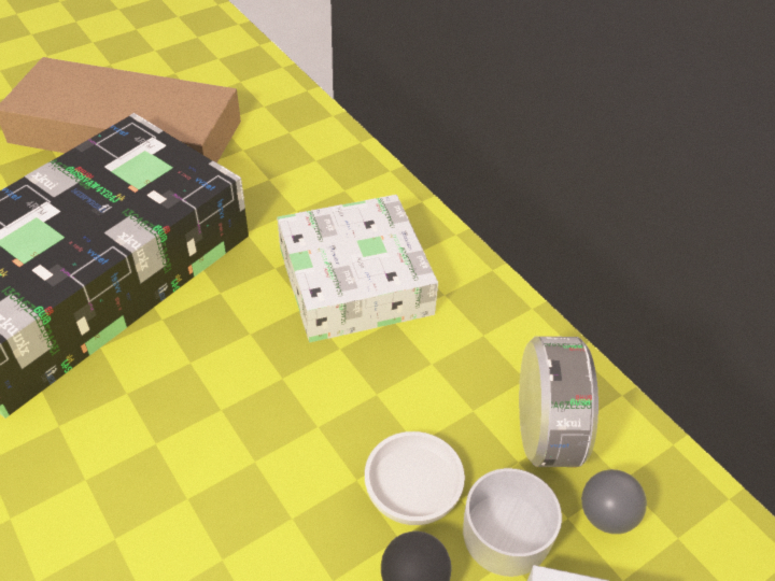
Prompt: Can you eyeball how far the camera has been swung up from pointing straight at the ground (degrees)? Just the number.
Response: 42

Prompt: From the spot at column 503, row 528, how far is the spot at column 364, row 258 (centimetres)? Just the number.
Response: 22.4

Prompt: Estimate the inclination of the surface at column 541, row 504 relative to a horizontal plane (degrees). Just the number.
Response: 87

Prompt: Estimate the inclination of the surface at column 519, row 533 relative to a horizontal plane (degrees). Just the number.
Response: 0

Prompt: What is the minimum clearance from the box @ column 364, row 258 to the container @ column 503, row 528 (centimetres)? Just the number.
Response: 15.6

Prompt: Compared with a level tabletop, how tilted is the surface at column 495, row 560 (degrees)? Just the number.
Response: 88

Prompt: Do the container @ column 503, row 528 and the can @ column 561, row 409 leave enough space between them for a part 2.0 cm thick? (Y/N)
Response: N

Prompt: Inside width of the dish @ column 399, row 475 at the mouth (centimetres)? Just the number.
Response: 5.9

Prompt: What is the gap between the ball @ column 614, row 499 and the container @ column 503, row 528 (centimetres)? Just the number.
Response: 1.9

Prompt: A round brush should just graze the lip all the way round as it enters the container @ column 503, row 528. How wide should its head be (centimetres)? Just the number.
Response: 5.4

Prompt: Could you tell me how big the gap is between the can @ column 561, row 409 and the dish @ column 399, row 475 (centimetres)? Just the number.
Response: 4.3

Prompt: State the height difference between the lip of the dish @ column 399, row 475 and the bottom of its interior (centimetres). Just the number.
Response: 1.1

